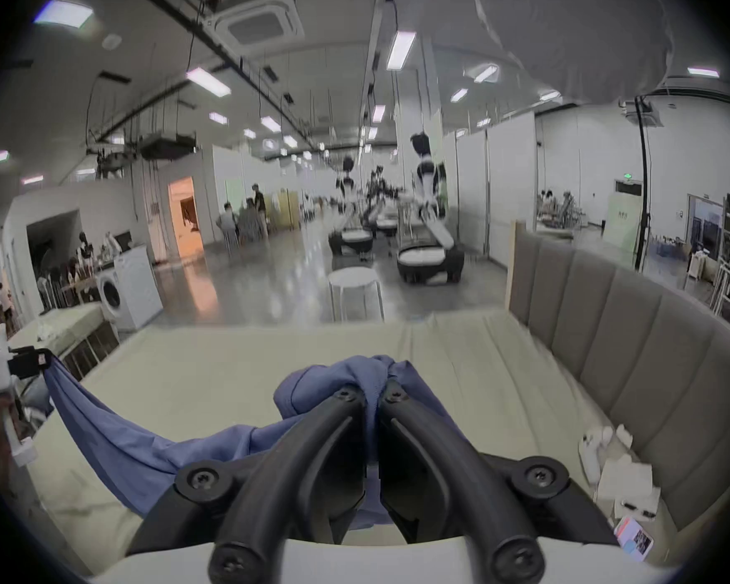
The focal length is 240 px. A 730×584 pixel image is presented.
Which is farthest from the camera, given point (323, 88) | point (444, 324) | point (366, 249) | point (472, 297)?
point (323, 88)

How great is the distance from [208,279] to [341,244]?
94.29 inches

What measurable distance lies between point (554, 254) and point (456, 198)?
12.136 feet

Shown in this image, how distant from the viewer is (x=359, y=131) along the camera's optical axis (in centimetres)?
678.2

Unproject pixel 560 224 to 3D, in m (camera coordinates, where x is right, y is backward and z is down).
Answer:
(4.051, -3.663, -1.356)

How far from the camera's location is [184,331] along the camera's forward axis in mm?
962

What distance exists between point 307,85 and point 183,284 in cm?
687.3

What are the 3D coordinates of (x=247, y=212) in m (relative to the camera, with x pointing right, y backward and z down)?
(-3.291, -5.853, -2.184)

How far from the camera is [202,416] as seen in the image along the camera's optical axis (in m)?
0.52

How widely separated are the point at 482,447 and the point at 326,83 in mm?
8611

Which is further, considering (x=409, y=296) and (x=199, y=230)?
(x=199, y=230)

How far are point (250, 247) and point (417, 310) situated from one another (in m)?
5.16

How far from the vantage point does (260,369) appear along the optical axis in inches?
28.65

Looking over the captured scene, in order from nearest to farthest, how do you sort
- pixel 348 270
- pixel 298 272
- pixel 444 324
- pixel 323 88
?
1. pixel 444 324
2. pixel 348 270
3. pixel 298 272
4. pixel 323 88

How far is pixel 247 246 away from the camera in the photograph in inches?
232.30

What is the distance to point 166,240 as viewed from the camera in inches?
228.83

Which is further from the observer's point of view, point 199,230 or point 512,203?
point 199,230

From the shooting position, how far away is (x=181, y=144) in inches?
175.36

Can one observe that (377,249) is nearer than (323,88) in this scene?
Yes

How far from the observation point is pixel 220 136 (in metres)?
5.71

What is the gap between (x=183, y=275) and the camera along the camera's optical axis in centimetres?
401.6

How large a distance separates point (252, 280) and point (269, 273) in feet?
1.01

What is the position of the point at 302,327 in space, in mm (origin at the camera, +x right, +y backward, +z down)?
(-263, -976, 151)
